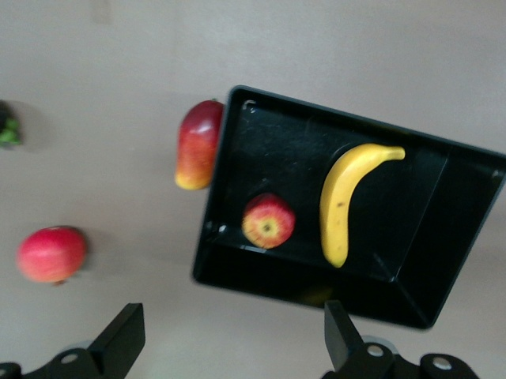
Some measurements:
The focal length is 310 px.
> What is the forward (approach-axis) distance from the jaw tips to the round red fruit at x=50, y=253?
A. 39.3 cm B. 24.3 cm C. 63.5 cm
B
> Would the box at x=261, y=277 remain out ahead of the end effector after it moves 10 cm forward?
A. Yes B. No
A
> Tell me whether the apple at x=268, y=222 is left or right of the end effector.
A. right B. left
A
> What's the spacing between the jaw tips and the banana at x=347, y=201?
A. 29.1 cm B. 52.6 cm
A
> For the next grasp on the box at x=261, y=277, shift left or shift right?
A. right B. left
A
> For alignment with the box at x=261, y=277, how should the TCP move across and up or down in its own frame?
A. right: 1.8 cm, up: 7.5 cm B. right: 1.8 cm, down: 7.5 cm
B
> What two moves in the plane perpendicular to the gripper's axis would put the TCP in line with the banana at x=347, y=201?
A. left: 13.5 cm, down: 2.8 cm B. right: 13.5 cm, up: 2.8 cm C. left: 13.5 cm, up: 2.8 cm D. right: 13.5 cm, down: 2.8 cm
B
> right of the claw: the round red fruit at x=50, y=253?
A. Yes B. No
B
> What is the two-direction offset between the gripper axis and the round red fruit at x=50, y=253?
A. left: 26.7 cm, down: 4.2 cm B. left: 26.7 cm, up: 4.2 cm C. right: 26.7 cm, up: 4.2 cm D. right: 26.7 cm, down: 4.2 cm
A
